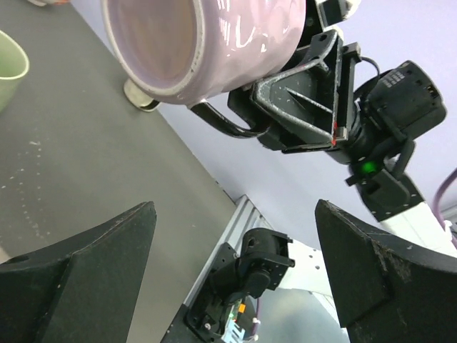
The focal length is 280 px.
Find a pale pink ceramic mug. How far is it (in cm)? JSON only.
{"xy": [188, 51], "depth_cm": 13.4}
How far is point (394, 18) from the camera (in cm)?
53.5
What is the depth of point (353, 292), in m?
0.10
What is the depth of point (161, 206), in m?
0.50
